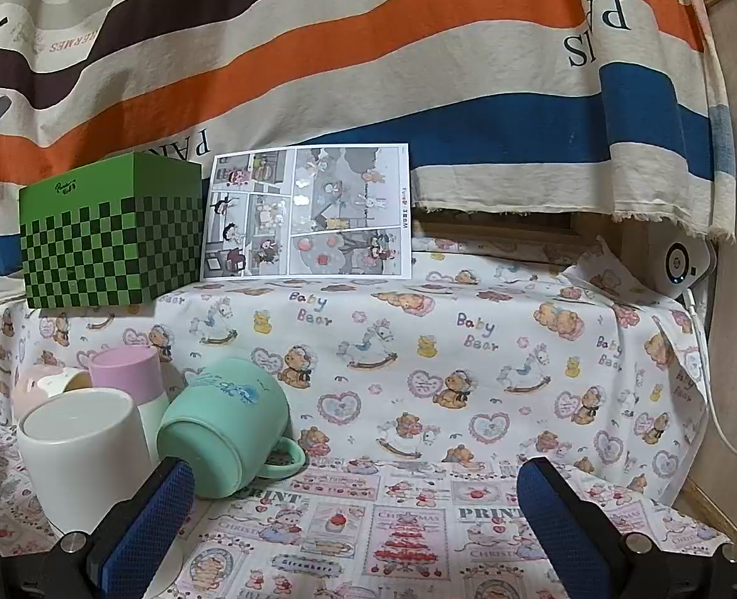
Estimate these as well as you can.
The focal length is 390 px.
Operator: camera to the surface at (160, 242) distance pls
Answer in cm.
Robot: 32
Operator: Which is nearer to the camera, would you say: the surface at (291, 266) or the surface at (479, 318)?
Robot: surface at (479, 318)
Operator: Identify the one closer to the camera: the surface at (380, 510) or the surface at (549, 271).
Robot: surface at (380, 510)
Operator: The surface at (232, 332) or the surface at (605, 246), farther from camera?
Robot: surface at (605, 246)
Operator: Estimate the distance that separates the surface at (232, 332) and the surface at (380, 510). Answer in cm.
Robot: 19
